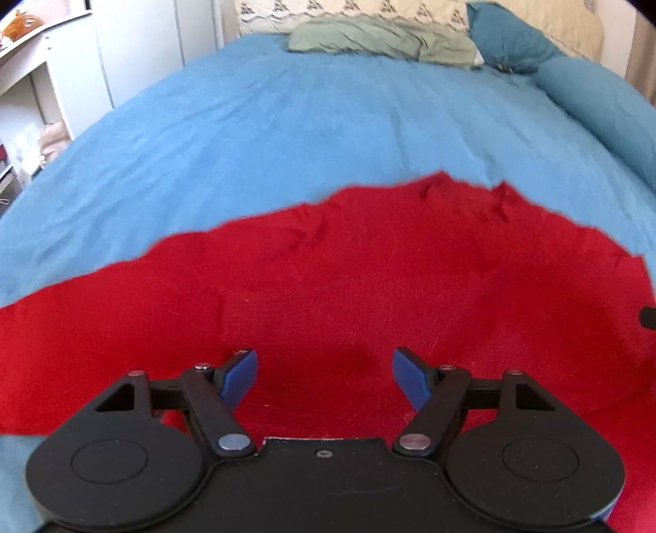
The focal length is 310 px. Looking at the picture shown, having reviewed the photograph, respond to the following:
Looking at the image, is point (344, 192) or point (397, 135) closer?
point (344, 192)

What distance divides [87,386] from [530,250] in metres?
0.35

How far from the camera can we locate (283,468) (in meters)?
0.05

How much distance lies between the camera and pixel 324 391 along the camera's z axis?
152 mm

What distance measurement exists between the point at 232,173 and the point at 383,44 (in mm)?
822

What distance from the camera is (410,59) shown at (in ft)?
2.38

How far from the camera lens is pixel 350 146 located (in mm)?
324

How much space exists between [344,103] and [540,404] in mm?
476

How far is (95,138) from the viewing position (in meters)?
0.35

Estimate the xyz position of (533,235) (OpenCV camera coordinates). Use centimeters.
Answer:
(19.1, -4.6, 23.2)

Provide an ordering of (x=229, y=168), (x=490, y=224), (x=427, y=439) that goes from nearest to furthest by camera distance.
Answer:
(x=427, y=439)
(x=490, y=224)
(x=229, y=168)

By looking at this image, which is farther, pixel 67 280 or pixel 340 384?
pixel 67 280

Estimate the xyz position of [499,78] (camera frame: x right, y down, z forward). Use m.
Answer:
(0.553, -0.658, 0.687)

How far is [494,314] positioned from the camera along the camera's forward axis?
0.585ft

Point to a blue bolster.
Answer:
(606, 107)

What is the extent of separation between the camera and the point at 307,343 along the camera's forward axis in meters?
0.17

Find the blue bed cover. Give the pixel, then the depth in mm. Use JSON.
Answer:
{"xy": [328, 122], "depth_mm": 367}

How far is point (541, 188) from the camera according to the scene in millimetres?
296

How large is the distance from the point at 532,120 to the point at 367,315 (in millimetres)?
617
